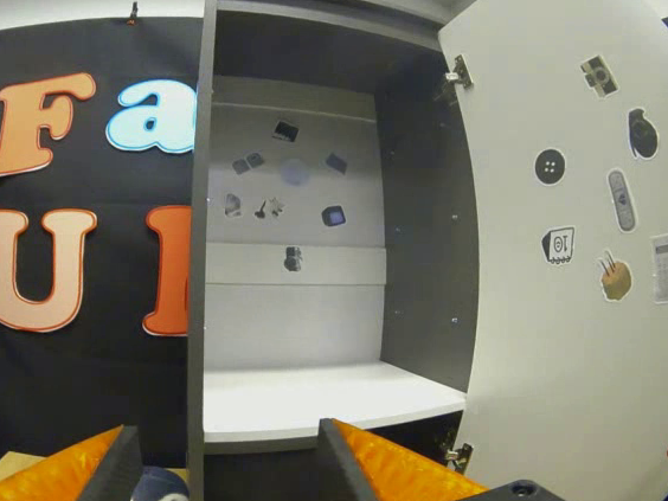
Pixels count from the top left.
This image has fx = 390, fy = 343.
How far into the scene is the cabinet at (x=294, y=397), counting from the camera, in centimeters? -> About 46.2cm.
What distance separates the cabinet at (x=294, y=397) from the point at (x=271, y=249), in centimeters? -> About 29.5cm.
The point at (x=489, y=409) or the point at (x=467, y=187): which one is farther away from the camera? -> The point at (x=467, y=187).
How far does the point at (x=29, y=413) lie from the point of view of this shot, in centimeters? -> About 57.1cm.
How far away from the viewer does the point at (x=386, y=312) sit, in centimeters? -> About 71.1cm.
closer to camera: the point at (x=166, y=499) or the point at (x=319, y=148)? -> The point at (x=166, y=499).
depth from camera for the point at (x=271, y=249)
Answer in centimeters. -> About 64.7cm.
